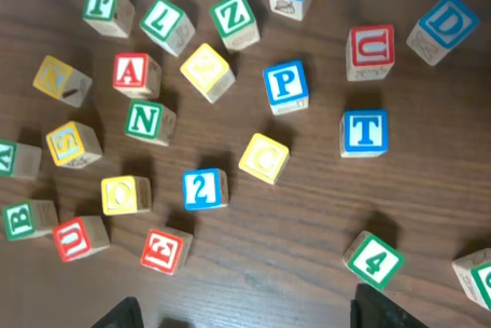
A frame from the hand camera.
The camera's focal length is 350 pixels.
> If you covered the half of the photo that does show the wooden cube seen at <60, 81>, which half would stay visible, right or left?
Right.
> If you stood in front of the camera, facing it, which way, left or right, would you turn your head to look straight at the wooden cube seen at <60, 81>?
Right.
